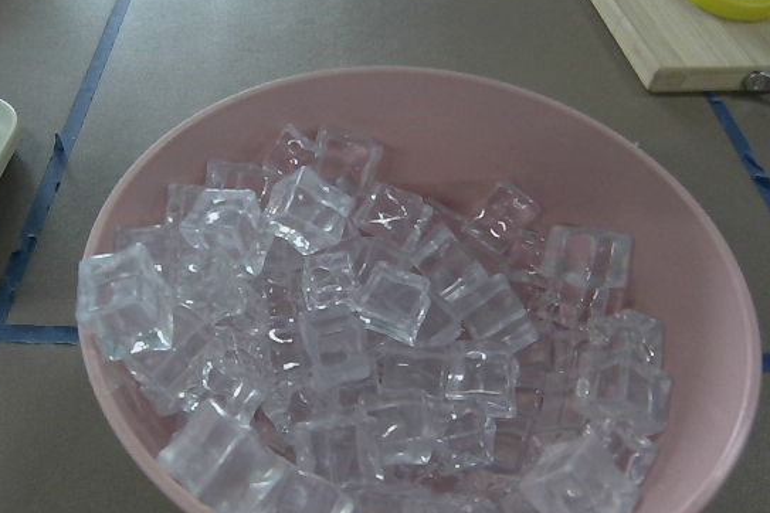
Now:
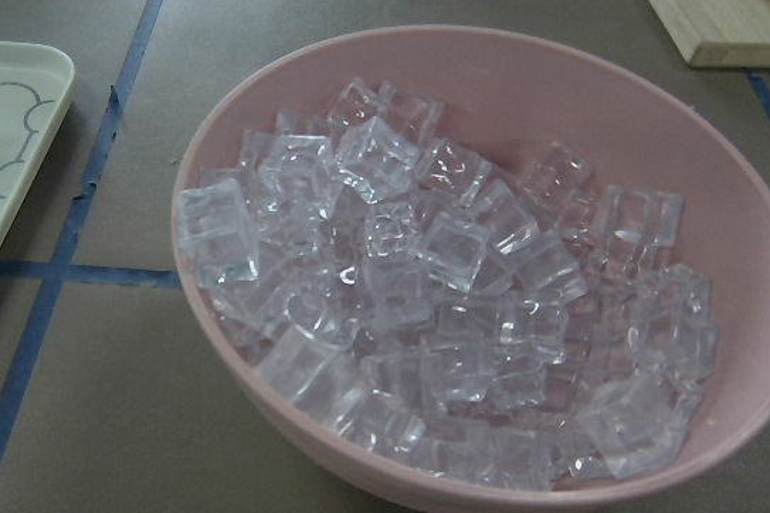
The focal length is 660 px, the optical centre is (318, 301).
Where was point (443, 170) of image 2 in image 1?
[381, 217]
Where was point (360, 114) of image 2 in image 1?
[294, 161]
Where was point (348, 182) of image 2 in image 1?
[279, 234]
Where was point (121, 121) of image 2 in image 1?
[65, 170]
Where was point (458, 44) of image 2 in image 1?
[395, 85]
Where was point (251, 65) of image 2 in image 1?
[201, 108]
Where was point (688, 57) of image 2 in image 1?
[647, 83]
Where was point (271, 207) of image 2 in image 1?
[192, 267]
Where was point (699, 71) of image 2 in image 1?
[660, 97]
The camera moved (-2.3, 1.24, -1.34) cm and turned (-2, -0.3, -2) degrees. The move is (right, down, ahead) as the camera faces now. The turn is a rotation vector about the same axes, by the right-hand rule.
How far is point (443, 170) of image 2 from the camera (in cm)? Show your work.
Match in image 1: (381, 217)
Lens distortion: small
Without the rotation = (381, 217) rotated by (2, 0.3, 2) degrees = (388, 196)
Parallax in x = 388 - 443 = -55 px
Pixels from centre = 388 - 318 = 70 px
Depth = (focal length * move right - pixels from centre * move ahead) / parallax = (660 * (-2.3) - 70 * (-1.34)) / (-55) = (-1518 - (-93.8)) / (-55) = -1424.2 / (-55) = 25.9 cm
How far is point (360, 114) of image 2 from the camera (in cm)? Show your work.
Match in image 1: (294, 161)
Lens distortion: small
Without the rotation = (294, 161) rotated by (2, 0.3, 2) degrees = (303, 136)
Parallax in x = 303 - 360 = -57 px
Pixels from centre = 303 - 318 = -15 px
Depth = (focal length * move right - pixels from centre * move ahead) / parallax = (660 * (-2.3) - (-15) * (-1.34)) / (-57) = (-1518 - 20.1) / (-57) = -1538.1 / (-57) = 27.0 cm
